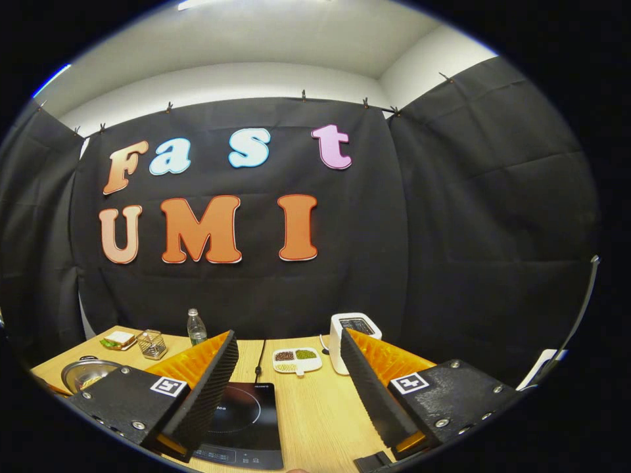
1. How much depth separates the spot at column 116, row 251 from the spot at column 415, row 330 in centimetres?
Around 22.6 centimeters.
